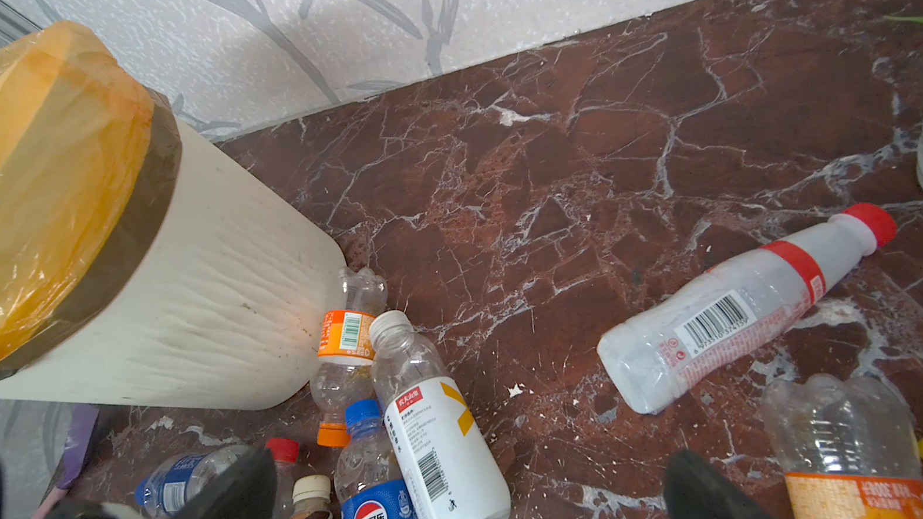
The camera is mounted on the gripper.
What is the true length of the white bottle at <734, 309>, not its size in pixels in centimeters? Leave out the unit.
20.7
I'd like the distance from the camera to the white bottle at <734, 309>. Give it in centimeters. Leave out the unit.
25.2
